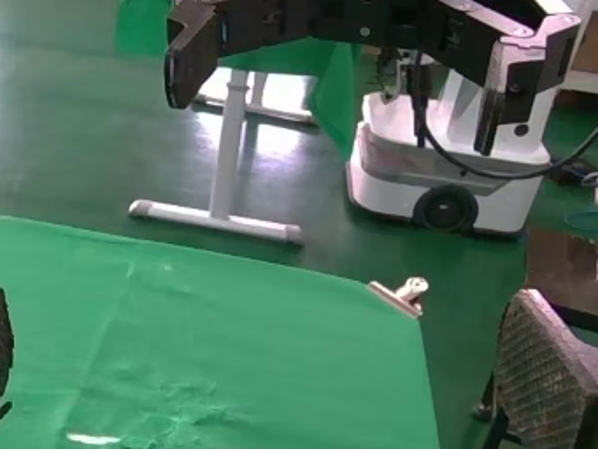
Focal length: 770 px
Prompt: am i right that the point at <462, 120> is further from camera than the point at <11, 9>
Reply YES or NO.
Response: NO

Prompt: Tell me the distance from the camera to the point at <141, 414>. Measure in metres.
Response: 0.69

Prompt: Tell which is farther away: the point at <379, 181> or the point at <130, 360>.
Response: point at <379, 181>

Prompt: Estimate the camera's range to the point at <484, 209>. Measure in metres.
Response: 2.55

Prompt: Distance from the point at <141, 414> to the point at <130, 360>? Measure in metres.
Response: 0.08

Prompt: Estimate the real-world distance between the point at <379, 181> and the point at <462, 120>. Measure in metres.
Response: 0.31

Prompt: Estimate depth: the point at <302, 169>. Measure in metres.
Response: 2.84

